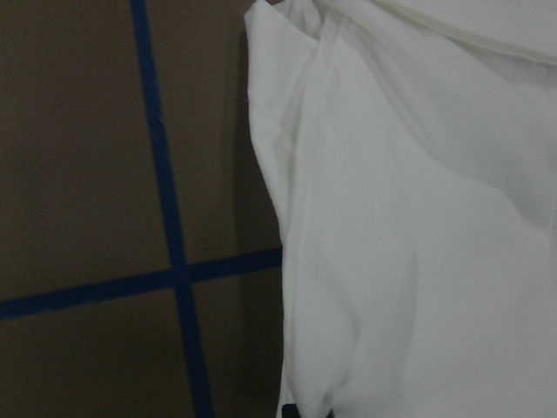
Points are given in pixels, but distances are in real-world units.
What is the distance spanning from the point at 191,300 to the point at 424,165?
0.148m

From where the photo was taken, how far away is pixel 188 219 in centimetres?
21.6

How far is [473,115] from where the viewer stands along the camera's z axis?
241 mm

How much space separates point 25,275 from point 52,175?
0.174 feet

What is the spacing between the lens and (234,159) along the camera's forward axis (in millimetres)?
224

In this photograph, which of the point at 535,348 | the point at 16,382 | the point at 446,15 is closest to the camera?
the point at 16,382

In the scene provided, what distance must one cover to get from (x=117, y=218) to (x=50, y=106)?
0.073 m

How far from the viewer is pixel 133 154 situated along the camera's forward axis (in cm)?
22.0

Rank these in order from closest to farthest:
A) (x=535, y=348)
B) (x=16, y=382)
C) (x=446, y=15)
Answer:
(x=16, y=382) → (x=535, y=348) → (x=446, y=15)

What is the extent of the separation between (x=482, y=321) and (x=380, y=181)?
0.093 meters

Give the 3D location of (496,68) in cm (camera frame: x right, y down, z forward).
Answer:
(13.7, -9.0, 25.4)

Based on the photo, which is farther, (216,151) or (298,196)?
(216,151)

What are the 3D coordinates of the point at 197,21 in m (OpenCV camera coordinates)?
(-0.048, -0.112, 0.239)

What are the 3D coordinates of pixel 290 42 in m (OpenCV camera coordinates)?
(0.006, -0.094, 0.226)

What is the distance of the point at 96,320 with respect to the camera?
0.664ft

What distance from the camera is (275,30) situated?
22.6 cm

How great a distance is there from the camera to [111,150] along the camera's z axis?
0.719 ft

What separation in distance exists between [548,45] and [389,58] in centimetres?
11.1

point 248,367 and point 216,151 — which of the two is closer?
point 248,367

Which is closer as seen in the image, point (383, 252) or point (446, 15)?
point (383, 252)

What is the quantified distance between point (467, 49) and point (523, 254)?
12.9 centimetres

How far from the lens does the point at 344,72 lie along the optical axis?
22.9 cm

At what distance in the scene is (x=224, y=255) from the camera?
21.3 centimetres
